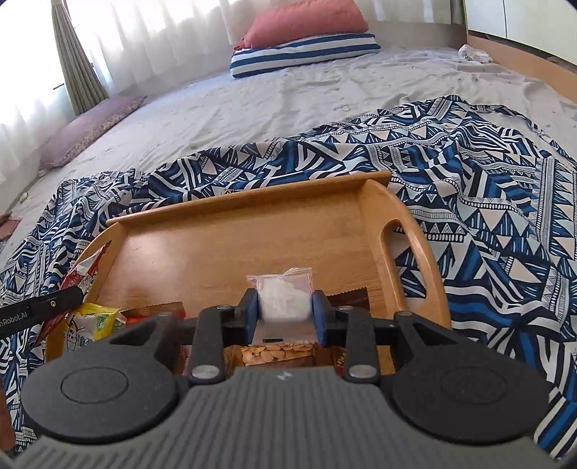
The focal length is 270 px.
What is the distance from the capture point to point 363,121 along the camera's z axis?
1.372 feet

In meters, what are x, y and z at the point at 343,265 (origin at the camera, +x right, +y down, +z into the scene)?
(0.047, 0.029, 0.218)

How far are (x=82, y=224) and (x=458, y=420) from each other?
0.519 metres

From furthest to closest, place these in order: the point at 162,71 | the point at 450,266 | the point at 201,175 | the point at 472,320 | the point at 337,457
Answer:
the point at 162,71 > the point at 201,175 > the point at 450,266 > the point at 472,320 > the point at 337,457

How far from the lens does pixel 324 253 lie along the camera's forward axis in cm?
23.1

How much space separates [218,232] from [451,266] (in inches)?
8.92

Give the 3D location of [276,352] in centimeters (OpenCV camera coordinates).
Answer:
(-0.6, 8.0, 16.3)

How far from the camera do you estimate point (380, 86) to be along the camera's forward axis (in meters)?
0.557

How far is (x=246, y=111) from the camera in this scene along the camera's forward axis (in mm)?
600

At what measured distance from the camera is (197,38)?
113.9 cm

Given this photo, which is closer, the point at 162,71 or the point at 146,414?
the point at 146,414

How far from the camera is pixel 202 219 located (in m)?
0.302

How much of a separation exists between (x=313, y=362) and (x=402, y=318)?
0.090 meters

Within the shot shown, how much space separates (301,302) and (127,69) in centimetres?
176.6

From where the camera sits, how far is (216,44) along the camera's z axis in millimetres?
1173

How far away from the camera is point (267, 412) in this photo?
0.044 metres

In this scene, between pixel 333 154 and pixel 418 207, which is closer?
pixel 418 207

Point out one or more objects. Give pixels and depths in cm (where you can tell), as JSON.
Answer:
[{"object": "red packet", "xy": [85, 274]}, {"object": "almond packet", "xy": [278, 354], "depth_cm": 16.2}, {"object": "yellow packet", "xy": [94, 321], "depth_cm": 16.8}, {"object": "small white packet", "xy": [283, 296], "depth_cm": 13.2}, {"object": "tray", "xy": [252, 235], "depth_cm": 26.6}]
